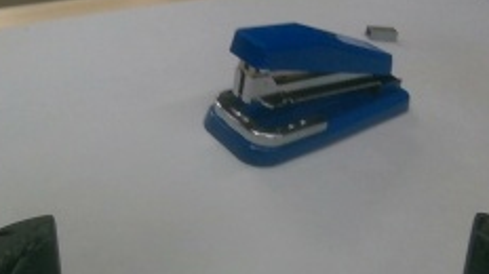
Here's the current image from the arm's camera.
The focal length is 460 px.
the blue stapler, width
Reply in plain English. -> Approximately 6.9 cm.
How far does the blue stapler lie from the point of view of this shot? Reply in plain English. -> Estimated at 25.5 cm.
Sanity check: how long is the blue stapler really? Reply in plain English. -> 10.6 cm.
